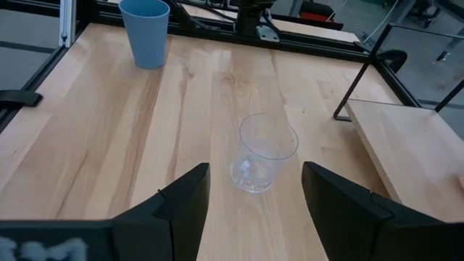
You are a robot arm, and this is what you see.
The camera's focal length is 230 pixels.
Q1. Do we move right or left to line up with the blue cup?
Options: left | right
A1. left

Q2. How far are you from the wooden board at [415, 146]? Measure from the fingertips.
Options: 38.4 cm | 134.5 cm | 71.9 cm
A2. 38.4 cm

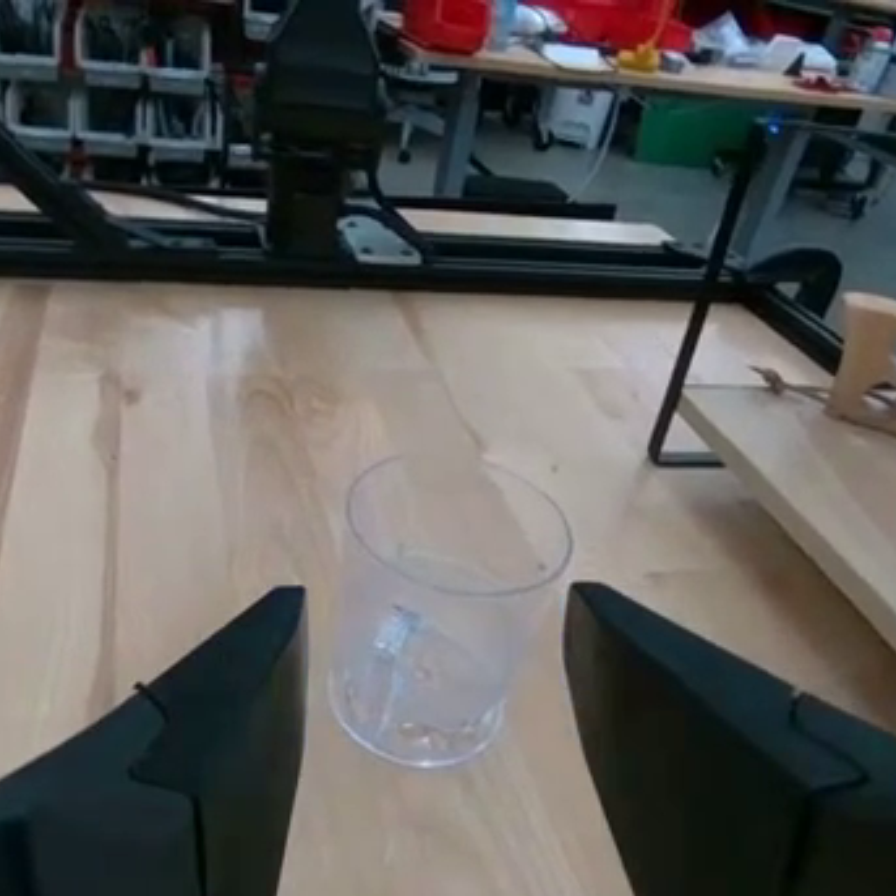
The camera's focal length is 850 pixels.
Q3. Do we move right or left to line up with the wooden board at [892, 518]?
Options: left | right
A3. right

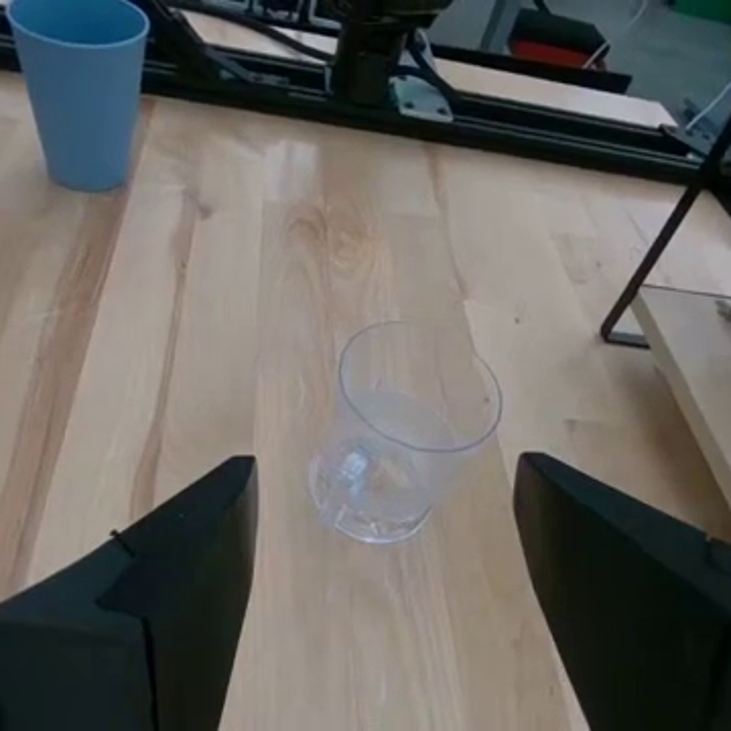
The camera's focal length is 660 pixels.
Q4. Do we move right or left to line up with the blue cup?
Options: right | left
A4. left

